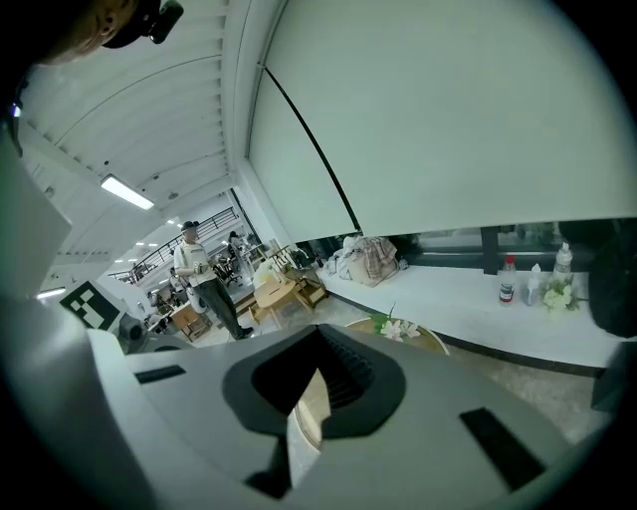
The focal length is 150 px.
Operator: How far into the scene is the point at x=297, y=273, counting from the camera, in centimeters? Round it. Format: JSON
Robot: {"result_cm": 183}
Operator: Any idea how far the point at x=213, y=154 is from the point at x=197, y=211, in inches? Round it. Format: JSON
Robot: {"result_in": 102}
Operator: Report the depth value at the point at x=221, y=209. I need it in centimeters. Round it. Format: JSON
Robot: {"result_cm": 423}
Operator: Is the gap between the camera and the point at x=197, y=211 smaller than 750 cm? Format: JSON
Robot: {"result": true}
